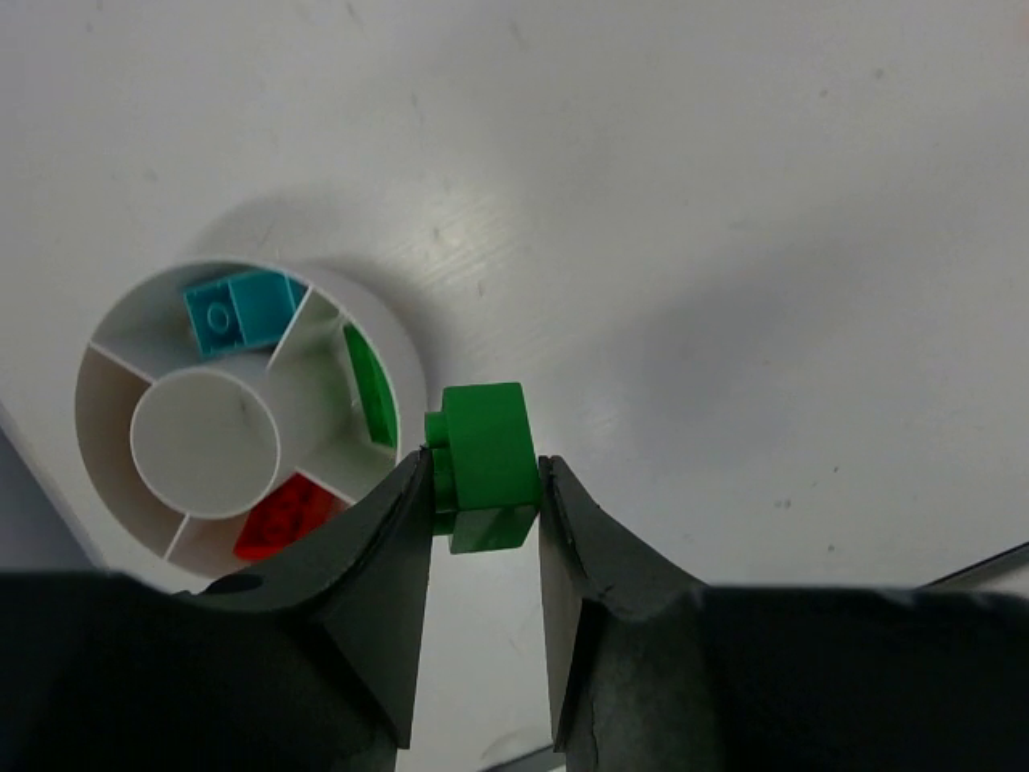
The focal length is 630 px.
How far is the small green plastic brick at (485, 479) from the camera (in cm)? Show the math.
Real size ≈ 4.1 cm
Edge pixels: (477, 384), (491, 551)
Apparent size = √((491 - 477)² + (551 - 384)²) = 168 px
Depth = focal length × real size / apparent size = 630 × 4.1 / 168 = 15.4 cm
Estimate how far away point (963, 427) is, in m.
0.348
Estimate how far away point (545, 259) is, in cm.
34.4
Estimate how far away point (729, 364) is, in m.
0.349
